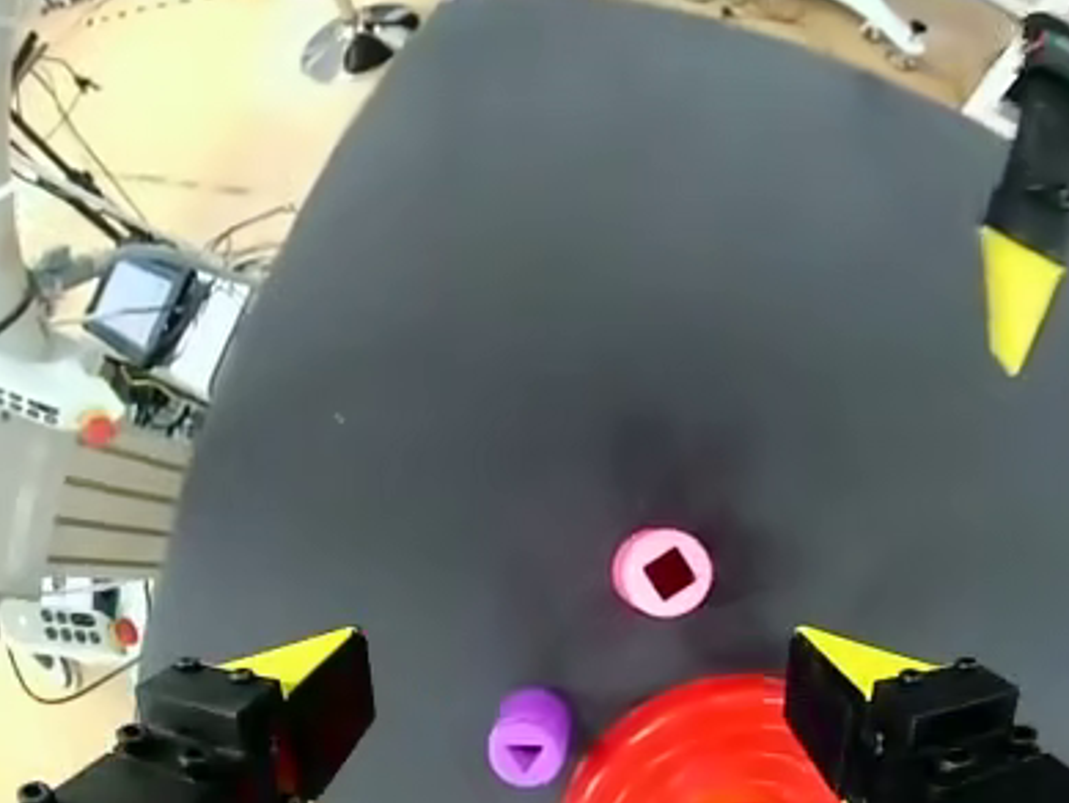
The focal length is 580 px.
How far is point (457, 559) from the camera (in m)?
0.275
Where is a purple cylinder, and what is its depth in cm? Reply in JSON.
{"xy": [531, 735], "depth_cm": 20.8}
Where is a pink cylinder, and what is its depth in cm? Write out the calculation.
Position in the image: (660, 570)
Edges: (611, 573), (713, 573)
Size in pixels = 713 - 611 = 102 px
Physical size ≈ 4.0 cm
Distance = focal length * physical size / size in pixels = 580 * 4.0 / 102 = 22.7 cm
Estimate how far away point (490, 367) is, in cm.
29.3
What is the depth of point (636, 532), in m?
0.277
